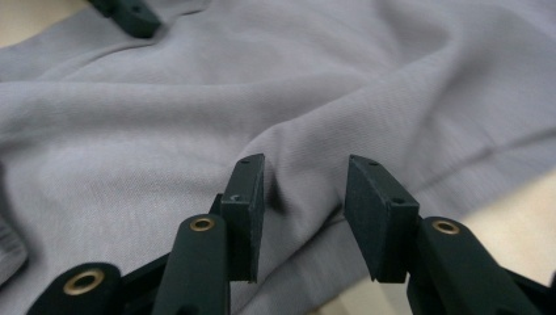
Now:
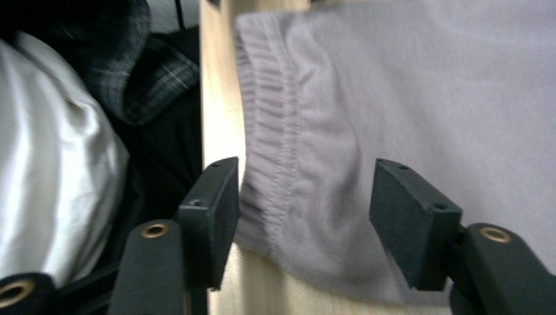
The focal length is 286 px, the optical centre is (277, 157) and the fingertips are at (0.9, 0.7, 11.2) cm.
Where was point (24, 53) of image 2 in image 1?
out of view
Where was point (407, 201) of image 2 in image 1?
out of view
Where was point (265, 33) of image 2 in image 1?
out of view
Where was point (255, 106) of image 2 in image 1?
out of view
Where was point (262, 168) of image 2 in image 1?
out of view
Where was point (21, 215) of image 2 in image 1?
out of view
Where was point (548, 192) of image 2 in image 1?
[172, 241]
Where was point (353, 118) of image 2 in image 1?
out of view
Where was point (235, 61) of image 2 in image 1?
out of view
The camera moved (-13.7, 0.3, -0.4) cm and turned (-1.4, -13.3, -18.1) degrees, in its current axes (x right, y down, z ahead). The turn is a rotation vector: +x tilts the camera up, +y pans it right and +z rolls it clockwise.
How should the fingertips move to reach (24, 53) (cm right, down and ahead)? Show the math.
Match in image 1: out of view, so can't triangulate
Estimated depth ≈ 22.3 cm
Right of the camera ≈ -19.9 cm
Down from the camera ≈ -8.2 cm
From the fingertips = (right, down, depth) - fingertips = (-19.9, -8.2, 22.3) - (0.9, 0.7, 11.2) = (-20.8, -8.9, 11.1) cm
Is that point where the fingertips would close? no
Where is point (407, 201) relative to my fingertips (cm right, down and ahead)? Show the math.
Match in image 1: out of view, so can't triangulate
Estimated depth ≈ 7.7 cm
Right of the camera = (x - centre x) × depth / focal length = (407 - 277) × 7.7 / 286 = 3.5 cm
Down from the camera = (y - centre y) × depth / focal length = (201 - 157) × 7.7 / 286 = 1.2 cm
From the fingertips = (right, down, depth) - fingertips = (3.5, 1.2, 7.7) - (0.9, 0.7, 11.2) = (2.6, 0.5, -3.5) cm
Is that point where the fingertips would close? maybe
